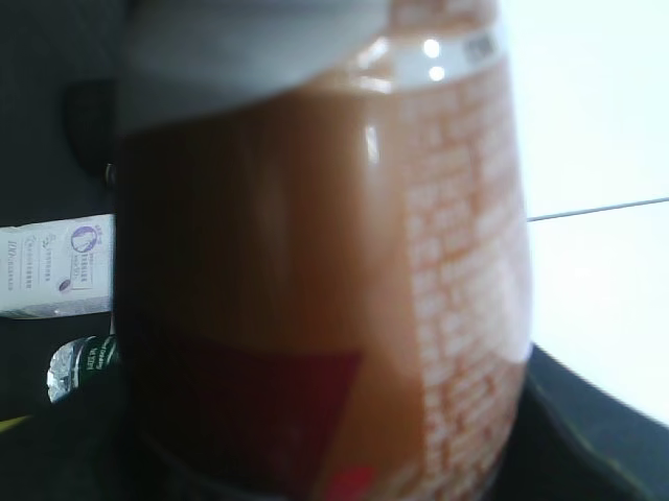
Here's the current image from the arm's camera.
What's the range from the camera to the point at (552, 173)?
A. 1.02 m B. 0.49 m C. 0.71 m
Answer: B
I'd like the distance from the camera to the point at (571, 222).
A. 0.48 m B. 0.93 m
Answer: A
Distance of the point at (554, 127) from the lens?
A. 0.23 m B. 0.49 m
Answer: B
Guess how far the point at (599, 278) is from the lens.
A. 0.29 m B. 1.29 m C. 0.78 m D. 0.48 m
Answer: D
Are the camera and the point at (654, 206) separated by more than 0.4 m?
A. Yes B. No
Answer: A
